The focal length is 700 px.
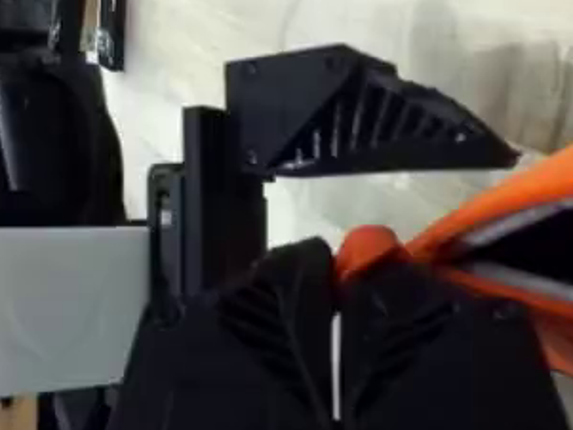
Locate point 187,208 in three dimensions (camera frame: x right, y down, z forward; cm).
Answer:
(-3.4, -0.2, 24.7)

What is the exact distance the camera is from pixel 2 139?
288 mm

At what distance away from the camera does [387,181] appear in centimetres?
37.4

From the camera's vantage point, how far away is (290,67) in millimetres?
238

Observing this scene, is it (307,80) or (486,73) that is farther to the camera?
(486,73)

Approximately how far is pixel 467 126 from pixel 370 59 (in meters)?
0.040

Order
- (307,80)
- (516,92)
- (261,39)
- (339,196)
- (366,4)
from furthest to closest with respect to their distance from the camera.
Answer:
(261,39)
(339,196)
(366,4)
(516,92)
(307,80)

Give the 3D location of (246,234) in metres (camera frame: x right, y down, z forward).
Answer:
(-0.015, 0.008, 0.264)

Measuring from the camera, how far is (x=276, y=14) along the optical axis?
0.454 meters

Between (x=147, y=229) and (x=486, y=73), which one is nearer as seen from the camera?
(x=147, y=229)

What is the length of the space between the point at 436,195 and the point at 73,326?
0.607 ft

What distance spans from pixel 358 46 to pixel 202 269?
193mm

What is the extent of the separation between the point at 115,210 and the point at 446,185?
0.156 metres

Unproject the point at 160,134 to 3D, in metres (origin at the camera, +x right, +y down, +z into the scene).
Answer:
(-0.112, -0.073, 0.631)

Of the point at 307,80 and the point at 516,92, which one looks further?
the point at 516,92

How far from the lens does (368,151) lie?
236mm

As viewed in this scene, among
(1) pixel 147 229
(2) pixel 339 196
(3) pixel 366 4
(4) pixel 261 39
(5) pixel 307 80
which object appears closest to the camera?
(5) pixel 307 80

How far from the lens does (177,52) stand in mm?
587

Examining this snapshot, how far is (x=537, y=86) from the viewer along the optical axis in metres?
0.288

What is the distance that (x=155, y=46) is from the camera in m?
0.629

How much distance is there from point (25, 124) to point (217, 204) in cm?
9.2

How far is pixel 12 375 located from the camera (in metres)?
0.235

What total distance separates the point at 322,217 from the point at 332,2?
0.128 meters
